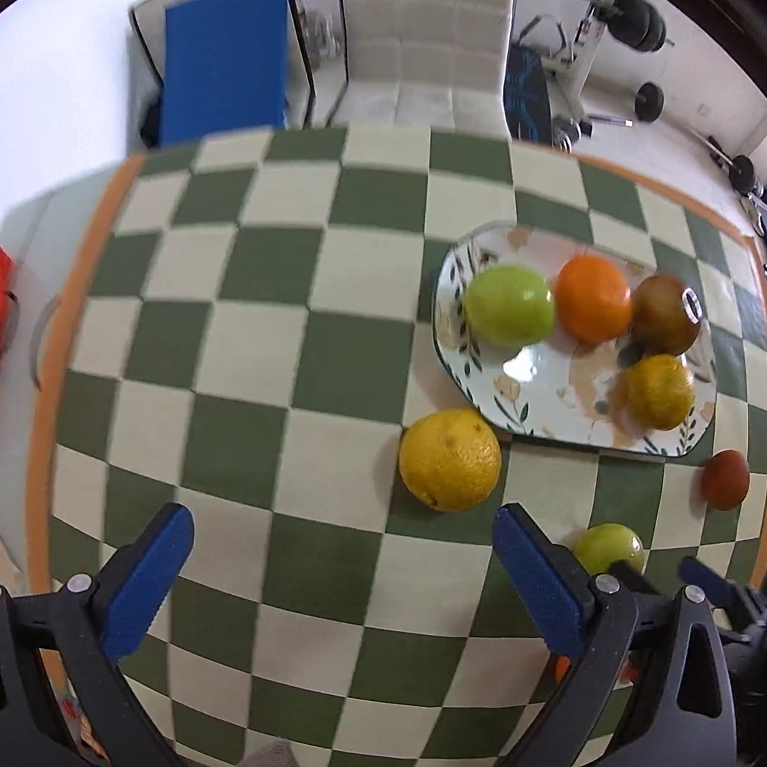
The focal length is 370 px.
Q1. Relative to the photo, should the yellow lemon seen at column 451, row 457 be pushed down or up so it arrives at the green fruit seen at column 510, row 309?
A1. up

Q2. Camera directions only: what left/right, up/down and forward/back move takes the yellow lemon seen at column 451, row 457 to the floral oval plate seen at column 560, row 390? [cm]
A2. right 10.1 centimetres; up 3.7 centimetres; forward 4.5 centimetres

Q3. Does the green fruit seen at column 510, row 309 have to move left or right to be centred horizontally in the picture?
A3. left

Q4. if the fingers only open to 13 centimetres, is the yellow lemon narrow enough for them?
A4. yes

